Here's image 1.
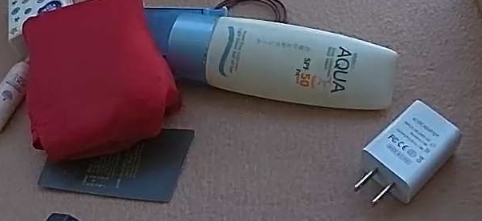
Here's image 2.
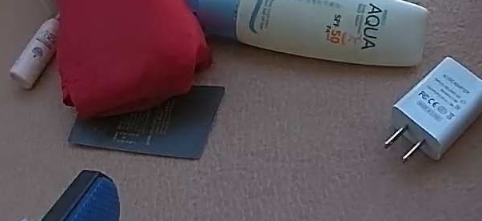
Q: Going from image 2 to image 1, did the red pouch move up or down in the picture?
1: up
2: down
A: 2: down
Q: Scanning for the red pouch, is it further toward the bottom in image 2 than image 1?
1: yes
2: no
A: 2: no
